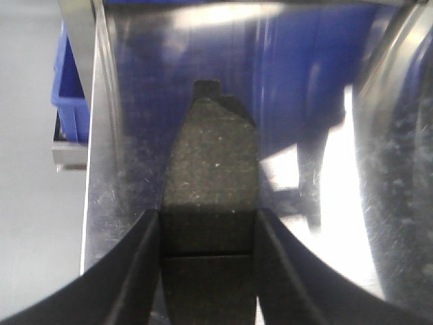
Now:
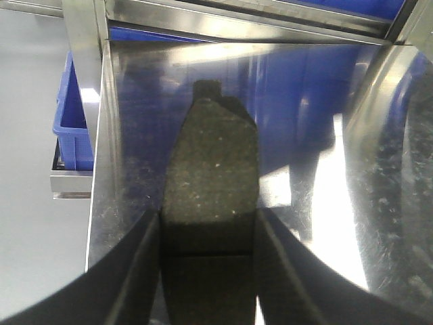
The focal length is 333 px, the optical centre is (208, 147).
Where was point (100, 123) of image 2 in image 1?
[94, 99]
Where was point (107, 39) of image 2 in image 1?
[100, 2]
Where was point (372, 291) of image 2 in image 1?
[382, 282]
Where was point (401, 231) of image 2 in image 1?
[416, 215]
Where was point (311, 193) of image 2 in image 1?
[320, 174]
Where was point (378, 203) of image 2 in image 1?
[392, 185]
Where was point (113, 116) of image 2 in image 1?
[109, 90]
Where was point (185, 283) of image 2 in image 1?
moved
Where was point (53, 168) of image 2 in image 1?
[55, 139]
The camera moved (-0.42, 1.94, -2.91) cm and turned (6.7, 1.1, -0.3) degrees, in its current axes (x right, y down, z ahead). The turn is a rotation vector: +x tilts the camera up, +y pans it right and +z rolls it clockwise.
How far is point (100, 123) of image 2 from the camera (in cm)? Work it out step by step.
In image 1: (94, 99)
Lens distortion: small
Without the rotation = (94, 99) rotated by (-6.7, -1.1, 0.3) degrees = (88, 137)
Parallax in y = 137 - 123 = 14 px
Pixels from centre = 137 - 147 = -10 px
Depth = (focal length * move down - pixels from centre * move ahead) / parallax = (333 * 1.94 - (-10) * (-2.91)) / 14 = (646.02 - 29.1) / 14 = 616.92 / 14 = 44.1 cm
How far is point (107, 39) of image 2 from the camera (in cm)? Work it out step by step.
In image 1: (100, 2)
Lens distortion: small
Without the rotation = (100, 2) rotated by (-6.7, -1.1, 0.3) degrees = (98, 45)
Parallax in x = 98 - 107 = -9 px, too small to triangulate
Depth: about 57.8 cm
